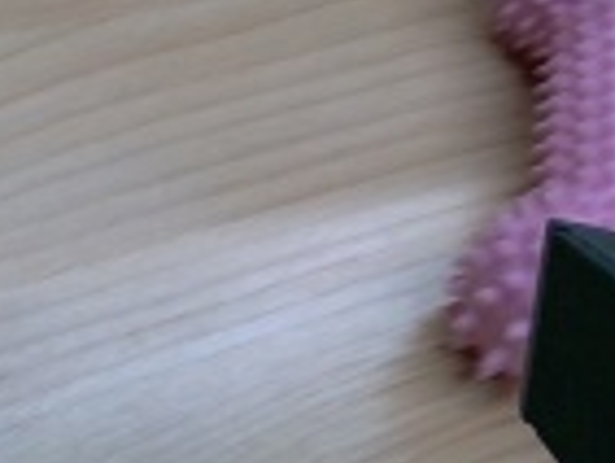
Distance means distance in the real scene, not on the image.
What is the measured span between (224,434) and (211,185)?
1.96 inches

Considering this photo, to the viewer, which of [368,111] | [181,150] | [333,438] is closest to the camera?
[333,438]

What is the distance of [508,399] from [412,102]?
68 millimetres

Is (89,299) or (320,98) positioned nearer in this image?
(89,299)

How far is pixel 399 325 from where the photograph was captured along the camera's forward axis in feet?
0.57

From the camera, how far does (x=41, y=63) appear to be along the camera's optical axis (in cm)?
18.2

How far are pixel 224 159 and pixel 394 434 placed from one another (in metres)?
0.06

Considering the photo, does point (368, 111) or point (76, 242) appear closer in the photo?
point (76, 242)

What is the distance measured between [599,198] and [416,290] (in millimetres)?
34

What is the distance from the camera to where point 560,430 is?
9.7cm

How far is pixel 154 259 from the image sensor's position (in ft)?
0.54

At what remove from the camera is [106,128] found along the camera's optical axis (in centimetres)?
17.8

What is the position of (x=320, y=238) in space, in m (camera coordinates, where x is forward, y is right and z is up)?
(0.179, 0.002, -0.001)

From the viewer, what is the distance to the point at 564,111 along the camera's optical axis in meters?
0.19

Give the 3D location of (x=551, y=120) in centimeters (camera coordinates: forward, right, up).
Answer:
(18.6, 4.4, 2.1)

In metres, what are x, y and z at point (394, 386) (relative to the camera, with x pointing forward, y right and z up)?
(0.165, 0.014, -0.026)

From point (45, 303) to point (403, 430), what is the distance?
62 millimetres

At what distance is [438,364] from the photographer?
170 millimetres

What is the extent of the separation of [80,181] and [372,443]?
0.07 meters

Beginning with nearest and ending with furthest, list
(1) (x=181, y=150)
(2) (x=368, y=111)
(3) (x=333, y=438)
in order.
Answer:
(3) (x=333, y=438)
(1) (x=181, y=150)
(2) (x=368, y=111)

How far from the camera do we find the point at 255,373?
0.16 meters

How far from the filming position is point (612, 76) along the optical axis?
184mm

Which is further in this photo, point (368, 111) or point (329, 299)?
point (368, 111)
